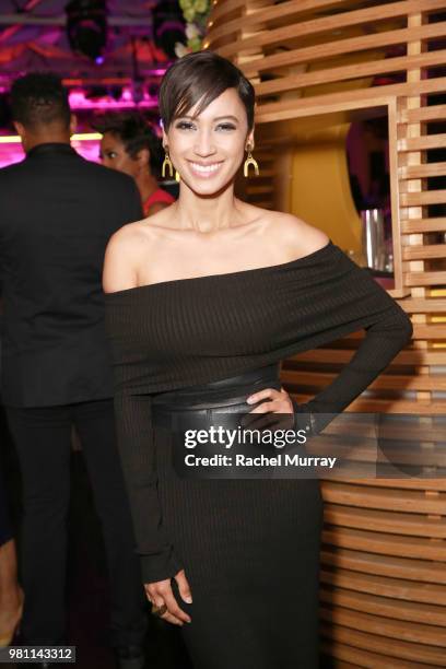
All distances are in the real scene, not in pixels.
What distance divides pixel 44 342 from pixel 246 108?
1.45 meters

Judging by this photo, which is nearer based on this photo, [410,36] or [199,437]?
[199,437]

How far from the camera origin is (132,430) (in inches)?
75.2

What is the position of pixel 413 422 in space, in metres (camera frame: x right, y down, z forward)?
(0.56, 0.26, 2.73)

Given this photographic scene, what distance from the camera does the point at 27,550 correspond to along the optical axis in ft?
10.7

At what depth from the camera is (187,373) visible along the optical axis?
1917 mm

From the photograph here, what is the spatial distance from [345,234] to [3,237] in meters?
1.46

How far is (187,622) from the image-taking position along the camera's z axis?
196 centimetres

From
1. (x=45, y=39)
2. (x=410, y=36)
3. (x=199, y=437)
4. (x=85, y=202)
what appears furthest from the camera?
(x=45, y=39)

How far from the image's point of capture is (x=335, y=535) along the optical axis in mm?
2908

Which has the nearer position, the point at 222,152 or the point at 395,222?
the point at 222,152

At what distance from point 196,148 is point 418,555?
4.86ft

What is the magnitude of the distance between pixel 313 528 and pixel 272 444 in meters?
0.21

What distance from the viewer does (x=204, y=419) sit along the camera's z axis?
6.25 feet

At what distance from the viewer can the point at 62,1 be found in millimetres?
9328

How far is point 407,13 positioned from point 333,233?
4.11ft

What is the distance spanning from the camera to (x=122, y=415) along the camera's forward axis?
1925 millimetres

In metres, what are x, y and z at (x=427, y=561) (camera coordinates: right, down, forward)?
(0.61, 0.68, 2.79)

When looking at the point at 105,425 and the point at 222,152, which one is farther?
the point at 105,425

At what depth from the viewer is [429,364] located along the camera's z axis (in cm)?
268

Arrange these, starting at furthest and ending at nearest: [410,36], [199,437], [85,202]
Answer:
[85,202]
[410,36]
[199,437]

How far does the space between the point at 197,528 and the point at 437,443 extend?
102 cm

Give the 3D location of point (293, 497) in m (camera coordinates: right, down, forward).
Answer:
(0.15, 0.35, 1.99)
